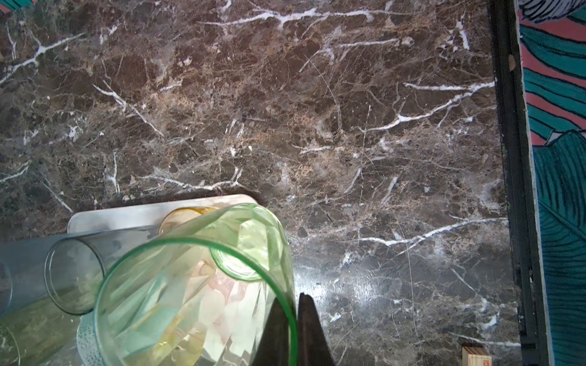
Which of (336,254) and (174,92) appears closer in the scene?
(336,254)

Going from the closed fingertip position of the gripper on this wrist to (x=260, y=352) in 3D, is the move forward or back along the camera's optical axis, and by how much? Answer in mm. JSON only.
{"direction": "back", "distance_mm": 32}

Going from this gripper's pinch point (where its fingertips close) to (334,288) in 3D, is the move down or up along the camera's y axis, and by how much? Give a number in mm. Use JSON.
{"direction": "down", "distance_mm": 98}

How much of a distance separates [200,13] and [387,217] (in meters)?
0.434

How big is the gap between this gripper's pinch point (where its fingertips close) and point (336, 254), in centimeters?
24.6

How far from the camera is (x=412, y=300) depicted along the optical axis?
0.311 m

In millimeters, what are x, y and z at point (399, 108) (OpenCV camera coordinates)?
(161, -110, 302)

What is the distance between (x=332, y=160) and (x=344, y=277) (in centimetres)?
17.3

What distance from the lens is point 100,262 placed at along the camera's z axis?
225 mm

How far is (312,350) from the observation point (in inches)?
2.48

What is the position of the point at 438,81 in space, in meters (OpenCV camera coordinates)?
(0.211, -0.142, 0.293)

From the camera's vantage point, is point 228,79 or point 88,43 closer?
point 228,79

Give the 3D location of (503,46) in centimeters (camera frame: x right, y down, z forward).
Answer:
(30.6, -19.1, 29.5)

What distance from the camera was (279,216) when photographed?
0.337 metres

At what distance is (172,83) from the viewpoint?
1.168 feet

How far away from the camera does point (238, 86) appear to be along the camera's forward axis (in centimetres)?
33.8

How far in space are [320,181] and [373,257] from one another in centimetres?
13.6

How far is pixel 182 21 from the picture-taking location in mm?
348

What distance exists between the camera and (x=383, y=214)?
0.312 meters

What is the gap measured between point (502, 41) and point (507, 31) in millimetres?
24

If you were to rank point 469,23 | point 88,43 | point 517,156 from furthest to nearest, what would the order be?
point 88,43 → point 517,156 → point 469,23

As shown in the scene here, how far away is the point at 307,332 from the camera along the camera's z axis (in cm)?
7.0

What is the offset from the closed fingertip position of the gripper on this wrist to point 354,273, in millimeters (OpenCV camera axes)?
(100, 74, 227)

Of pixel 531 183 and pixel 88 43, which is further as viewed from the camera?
pixel 88 43

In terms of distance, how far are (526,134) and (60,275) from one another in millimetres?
664

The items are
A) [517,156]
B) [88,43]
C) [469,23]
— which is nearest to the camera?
[469,23]

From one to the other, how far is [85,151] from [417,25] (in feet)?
1.962
